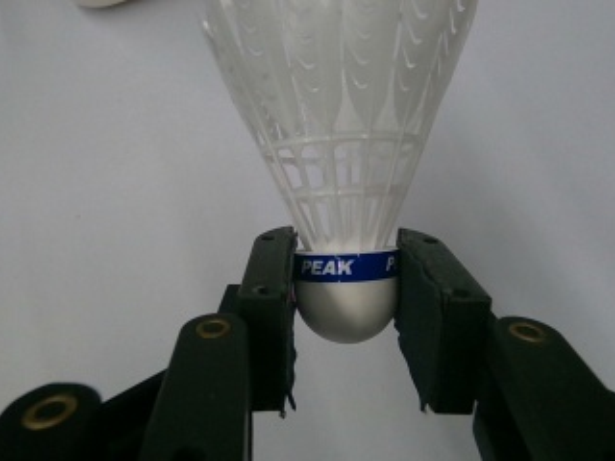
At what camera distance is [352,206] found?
75mm

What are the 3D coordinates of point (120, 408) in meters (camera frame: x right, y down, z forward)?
(-0.028, 0.026, 0.061)

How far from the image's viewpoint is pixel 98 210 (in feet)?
0.733

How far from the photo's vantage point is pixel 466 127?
22.9 centimetres

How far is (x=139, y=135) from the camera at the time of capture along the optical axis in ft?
0.777

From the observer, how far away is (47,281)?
21.3cm

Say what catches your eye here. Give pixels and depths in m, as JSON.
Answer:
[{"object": "shuttlecock", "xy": [343, 164], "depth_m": 0.072}]

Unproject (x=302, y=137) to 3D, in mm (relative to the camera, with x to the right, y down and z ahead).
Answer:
(-1, -16, 71)

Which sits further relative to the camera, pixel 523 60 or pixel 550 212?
pixel 523 60

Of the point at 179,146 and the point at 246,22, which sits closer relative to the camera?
the point at 246,22

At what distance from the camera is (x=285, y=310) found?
0.238 ft

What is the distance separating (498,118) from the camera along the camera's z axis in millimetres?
230

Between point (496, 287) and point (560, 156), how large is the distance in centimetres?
8.1

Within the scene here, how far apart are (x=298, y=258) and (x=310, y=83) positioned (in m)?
0.034

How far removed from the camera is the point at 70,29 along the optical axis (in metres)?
0.263

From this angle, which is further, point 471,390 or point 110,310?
point 110,310

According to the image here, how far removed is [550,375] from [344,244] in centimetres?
3.8

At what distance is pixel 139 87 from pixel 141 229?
3.55 inches
